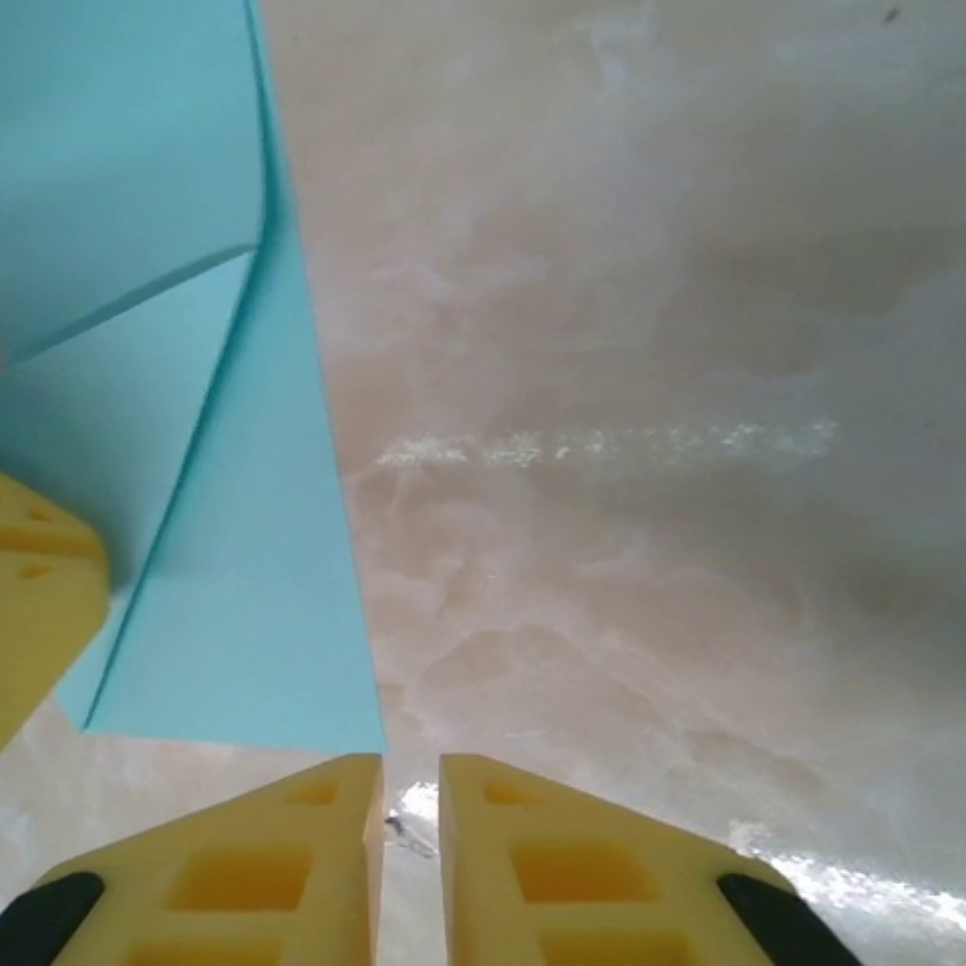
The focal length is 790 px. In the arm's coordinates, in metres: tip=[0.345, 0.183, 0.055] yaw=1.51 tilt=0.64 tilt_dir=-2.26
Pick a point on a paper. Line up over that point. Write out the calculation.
Paper: pixel (155, 401)
Where the gripper would land: (554, 680)
Gap right in the picture ≈ -0.090 m
Gap up in the picture ≈ 0.048 m
Picture right, in the arm's axes = (cos(yaw), sin(yaw)) = (cos(1.51), sin(1.51)) = (0.061, 0.998)
Picture up, in the arm's axes = (-sin(yaw), cos(yaw)) = (-0.998, 0.061)
Move = gap right · picture right + gap up · picture up = -0.090 · (0.061, 0.998) + 0.048 · (-0.998, 0.061) = (-0.053, -0.087) m
Goal = tip + move = (0.345, 0.183) + (-0.053, -0.087) = (0.292, 0.096) m
Length of the move = √((-0.053)² + (-0.087)²) = 0.102 m
Lined up already (within 0.02 m)? 0.102 ≥ 0.02, so no
